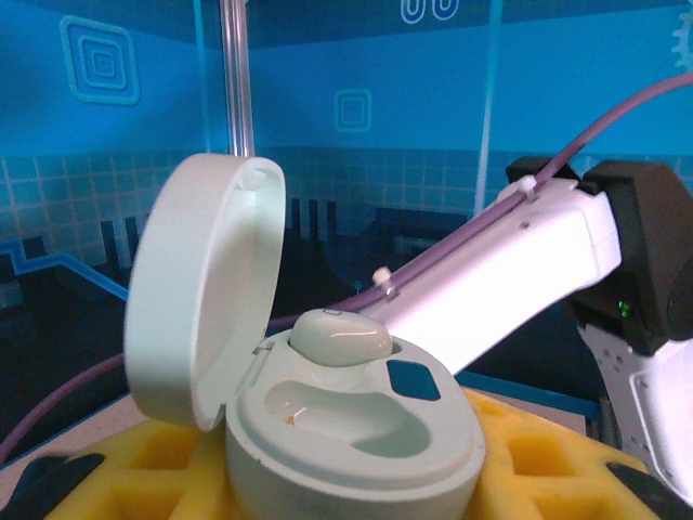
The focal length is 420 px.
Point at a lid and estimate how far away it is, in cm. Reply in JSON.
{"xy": [193, 309], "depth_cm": 4.9}
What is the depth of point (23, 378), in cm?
59.5
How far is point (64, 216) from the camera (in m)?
0.62
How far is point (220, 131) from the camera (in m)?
0.87
